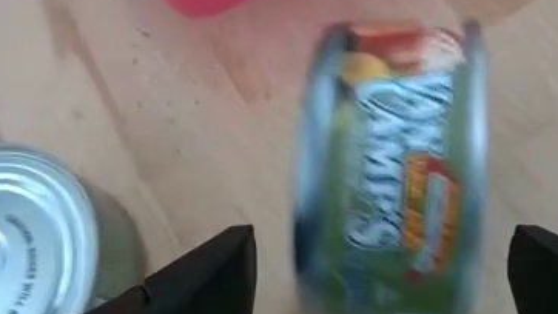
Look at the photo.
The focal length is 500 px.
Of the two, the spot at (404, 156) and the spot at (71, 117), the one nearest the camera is the spot at (404, 156).
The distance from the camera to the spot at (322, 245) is 11.2 cm.
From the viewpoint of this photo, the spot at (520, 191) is 17.2 cm away.
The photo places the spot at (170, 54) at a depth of 22.9 cm.
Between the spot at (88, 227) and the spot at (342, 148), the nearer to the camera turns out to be the spot at (342, 148).
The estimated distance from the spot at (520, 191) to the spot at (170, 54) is 15.9 cm.
